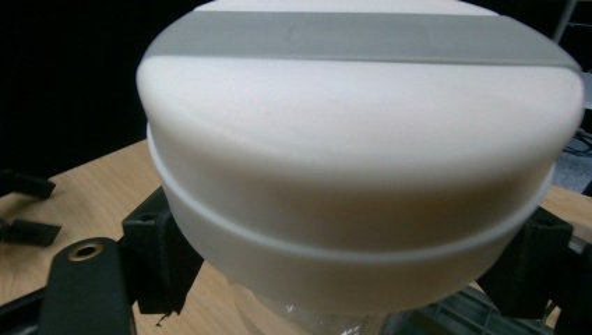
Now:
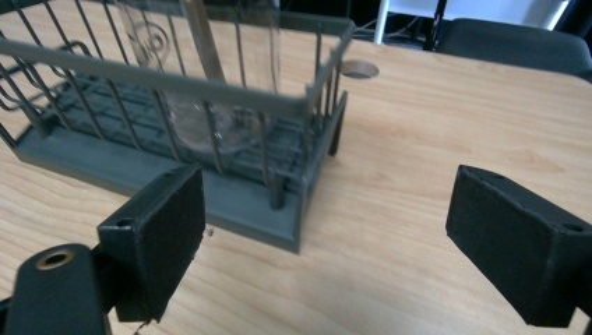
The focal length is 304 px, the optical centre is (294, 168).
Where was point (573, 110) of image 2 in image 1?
out of view
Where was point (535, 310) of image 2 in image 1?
on the gripper
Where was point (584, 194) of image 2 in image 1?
out of view
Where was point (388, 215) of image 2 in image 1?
out of view
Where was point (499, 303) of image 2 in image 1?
out of view
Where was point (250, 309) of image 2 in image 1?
out of view
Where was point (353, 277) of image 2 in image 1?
out of view
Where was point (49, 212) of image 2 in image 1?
out of view
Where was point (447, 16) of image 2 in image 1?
out of view
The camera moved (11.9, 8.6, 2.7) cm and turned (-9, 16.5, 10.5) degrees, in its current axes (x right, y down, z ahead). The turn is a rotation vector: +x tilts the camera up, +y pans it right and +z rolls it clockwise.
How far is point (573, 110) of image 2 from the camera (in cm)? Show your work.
Match in image 1: out of view, so can't triangulate
Depth ≈ 29.7 cm
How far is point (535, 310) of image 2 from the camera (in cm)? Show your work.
Match in image 1: it moves with the camera, so can't triangulate
Depth ≈ 6.5 cm
